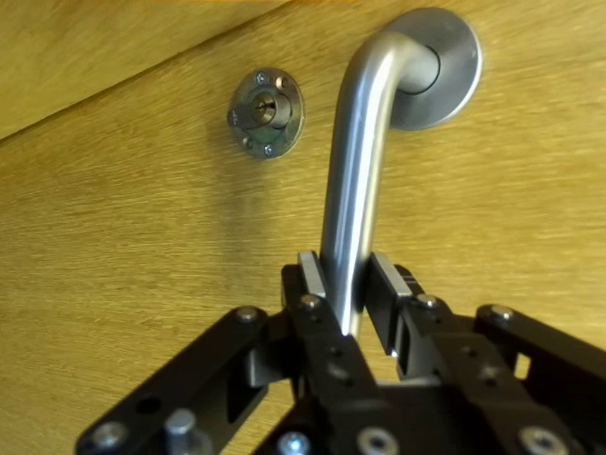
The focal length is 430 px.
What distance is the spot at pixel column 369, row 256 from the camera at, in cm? 16.5 centimetres.
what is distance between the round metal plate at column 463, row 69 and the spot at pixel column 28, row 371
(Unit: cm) 48.8 centimetres.
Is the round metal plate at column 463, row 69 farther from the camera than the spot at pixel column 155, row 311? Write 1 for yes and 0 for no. 0
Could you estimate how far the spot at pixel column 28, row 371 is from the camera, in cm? 43.4 centimetres.
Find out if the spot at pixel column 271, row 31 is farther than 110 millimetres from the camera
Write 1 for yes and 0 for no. 1
